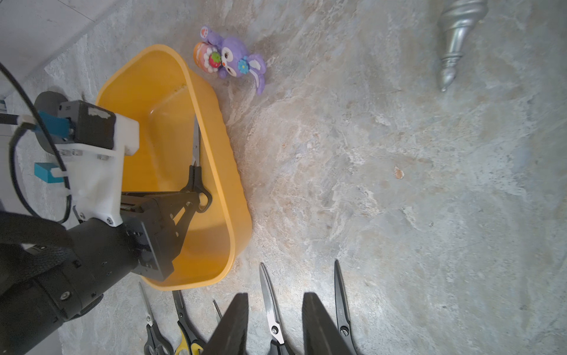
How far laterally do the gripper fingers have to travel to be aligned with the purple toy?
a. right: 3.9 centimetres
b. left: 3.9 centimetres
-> b. left: 3.9 centimetres
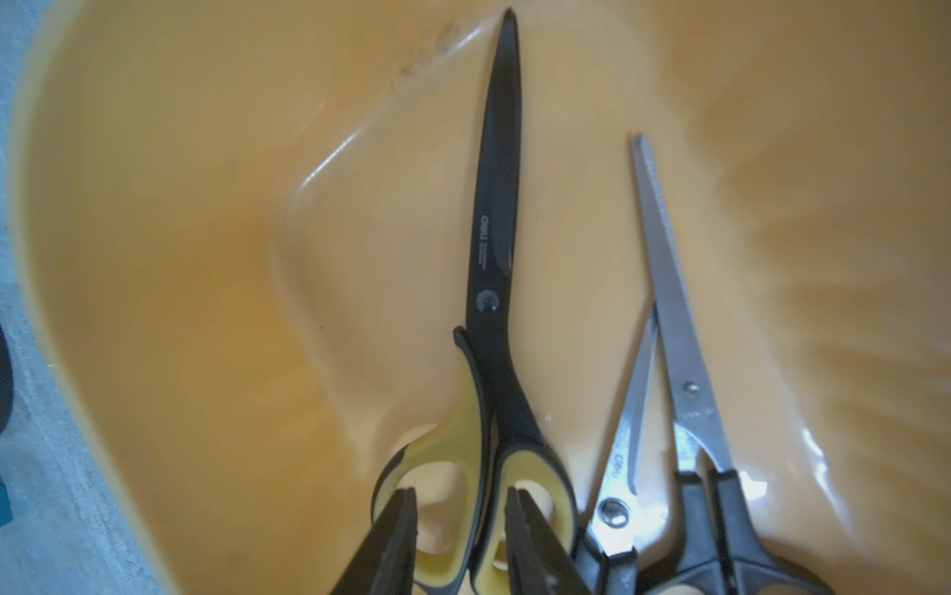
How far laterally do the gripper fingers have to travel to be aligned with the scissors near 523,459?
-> right: 1.7 centimetres
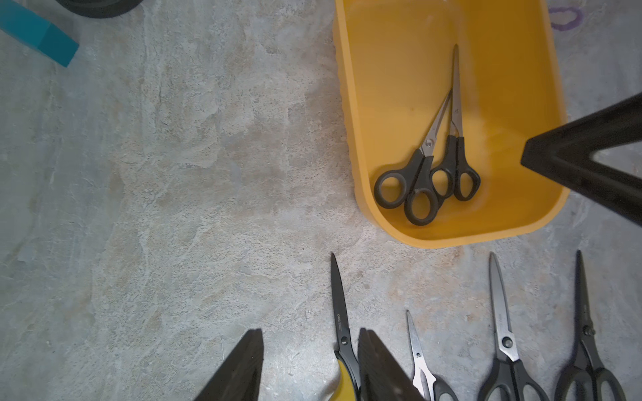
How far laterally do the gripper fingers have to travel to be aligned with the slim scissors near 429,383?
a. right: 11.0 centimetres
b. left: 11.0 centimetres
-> a. right: 11.0 centimetres
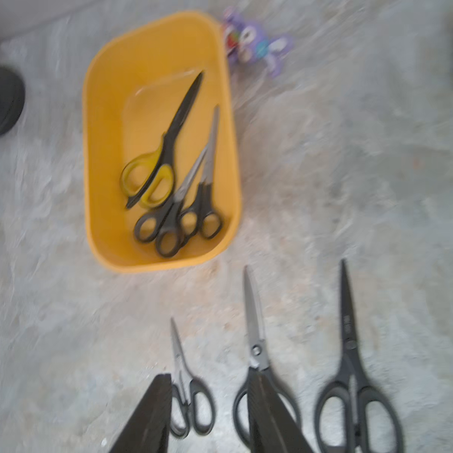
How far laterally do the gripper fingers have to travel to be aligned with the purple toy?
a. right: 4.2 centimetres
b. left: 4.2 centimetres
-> a. right: 4.2 centimetres
